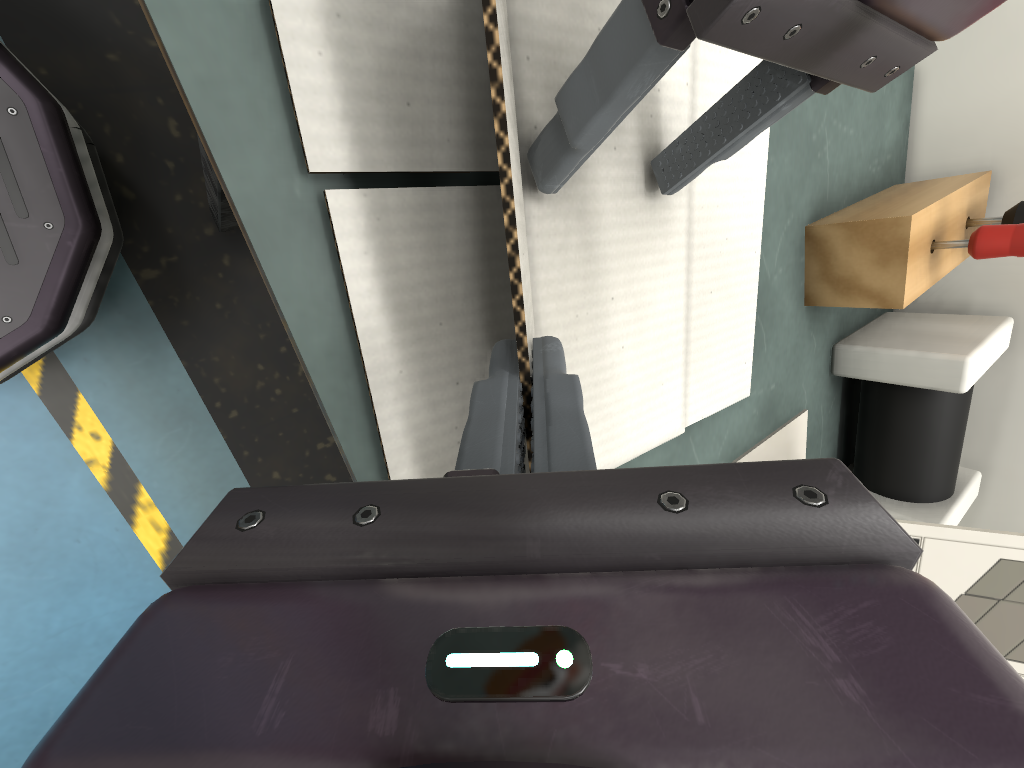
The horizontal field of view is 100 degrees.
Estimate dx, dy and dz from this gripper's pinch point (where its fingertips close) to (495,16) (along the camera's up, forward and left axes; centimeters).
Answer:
(8.1, -5.9, 1.0)

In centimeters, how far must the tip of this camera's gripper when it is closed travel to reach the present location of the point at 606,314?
9.5

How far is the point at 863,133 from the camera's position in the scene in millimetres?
395

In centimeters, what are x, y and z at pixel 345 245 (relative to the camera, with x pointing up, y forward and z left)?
(5.3, 16.6, 6.4)

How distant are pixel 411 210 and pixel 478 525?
0.15 metres

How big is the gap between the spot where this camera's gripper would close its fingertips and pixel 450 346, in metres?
0.05

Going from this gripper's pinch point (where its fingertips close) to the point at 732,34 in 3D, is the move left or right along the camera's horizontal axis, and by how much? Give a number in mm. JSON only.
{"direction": "right", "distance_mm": 51}

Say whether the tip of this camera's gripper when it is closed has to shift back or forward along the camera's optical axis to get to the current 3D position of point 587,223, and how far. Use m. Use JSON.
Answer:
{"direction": "forward", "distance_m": 0.057}

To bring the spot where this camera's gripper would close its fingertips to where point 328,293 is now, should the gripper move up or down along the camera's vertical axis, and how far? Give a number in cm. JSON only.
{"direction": "up", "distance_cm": 2.8}

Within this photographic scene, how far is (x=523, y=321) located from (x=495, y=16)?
0.07m

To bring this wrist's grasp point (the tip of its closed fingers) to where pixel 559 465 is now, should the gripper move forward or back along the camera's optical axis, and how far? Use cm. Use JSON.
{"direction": "back", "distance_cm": 6.7}

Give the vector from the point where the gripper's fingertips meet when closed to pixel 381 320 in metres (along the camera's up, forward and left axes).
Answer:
(0.018, 0.015, 0.060)

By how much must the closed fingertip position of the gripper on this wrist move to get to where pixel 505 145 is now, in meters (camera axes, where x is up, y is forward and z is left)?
(0.054, -0.050, 0.008)

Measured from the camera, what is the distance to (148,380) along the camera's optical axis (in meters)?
0.77

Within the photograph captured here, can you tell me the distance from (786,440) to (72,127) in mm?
929

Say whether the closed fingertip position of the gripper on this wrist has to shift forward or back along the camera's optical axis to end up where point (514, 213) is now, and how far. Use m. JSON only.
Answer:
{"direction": "back", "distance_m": 0.045}

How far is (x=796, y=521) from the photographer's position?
0.208 feet

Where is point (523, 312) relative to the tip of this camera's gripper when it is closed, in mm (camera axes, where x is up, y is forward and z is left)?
(12, -36, 3)

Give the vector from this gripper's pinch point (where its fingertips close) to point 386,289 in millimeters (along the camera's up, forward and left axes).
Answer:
(30, 14, 58)

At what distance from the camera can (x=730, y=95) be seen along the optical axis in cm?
19.3
